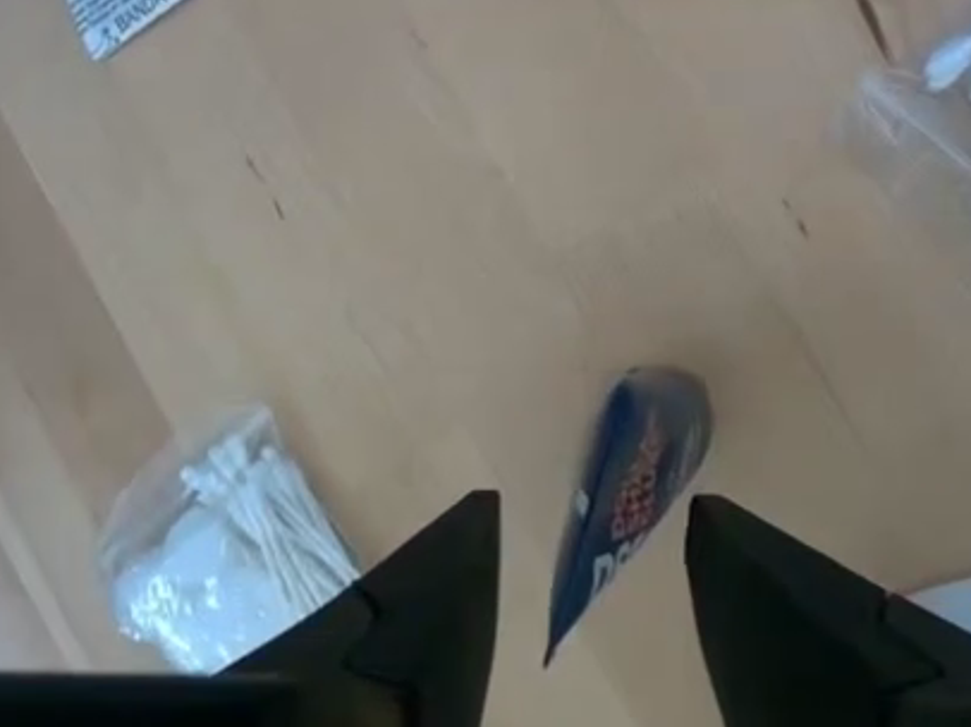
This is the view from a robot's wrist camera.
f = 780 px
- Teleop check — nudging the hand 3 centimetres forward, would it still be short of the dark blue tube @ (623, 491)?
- nope
